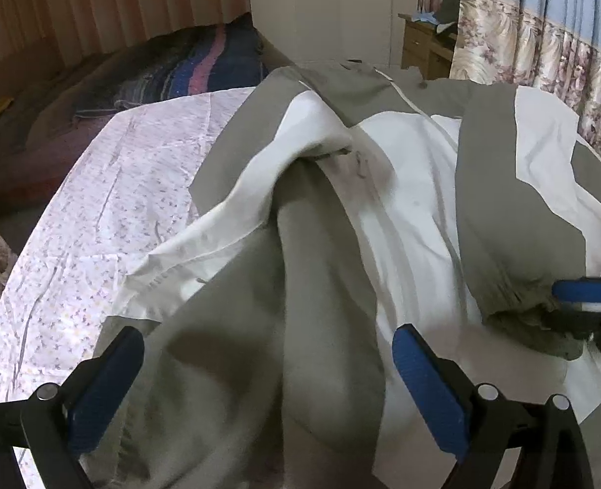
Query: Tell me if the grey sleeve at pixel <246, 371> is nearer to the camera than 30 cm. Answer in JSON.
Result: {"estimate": true}
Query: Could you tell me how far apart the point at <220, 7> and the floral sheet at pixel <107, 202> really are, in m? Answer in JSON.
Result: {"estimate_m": 3.019}
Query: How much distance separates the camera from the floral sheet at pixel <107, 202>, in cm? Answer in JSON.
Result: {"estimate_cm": 29.3}
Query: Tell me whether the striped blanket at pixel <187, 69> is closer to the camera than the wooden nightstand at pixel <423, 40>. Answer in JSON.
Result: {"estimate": true}
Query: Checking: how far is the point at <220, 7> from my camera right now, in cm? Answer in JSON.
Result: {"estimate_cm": 224.2}
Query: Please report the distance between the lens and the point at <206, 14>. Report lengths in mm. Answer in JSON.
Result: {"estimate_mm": 2270}
